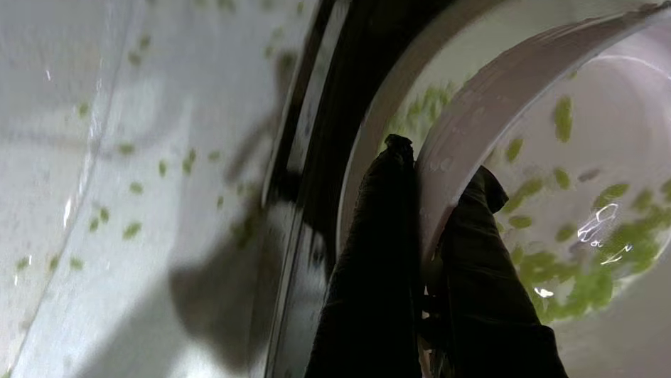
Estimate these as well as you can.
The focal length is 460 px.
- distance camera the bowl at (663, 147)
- 6.1 inches
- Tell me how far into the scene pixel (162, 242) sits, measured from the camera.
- 13.4 inches
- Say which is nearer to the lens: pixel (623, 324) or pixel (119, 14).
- pixel (623, 324)
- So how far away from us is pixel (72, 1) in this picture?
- 12.1 inches
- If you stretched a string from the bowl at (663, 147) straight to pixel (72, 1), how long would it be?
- 13.4 inches
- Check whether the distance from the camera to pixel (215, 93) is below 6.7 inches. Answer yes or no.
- no
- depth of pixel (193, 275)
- 13.8 inches
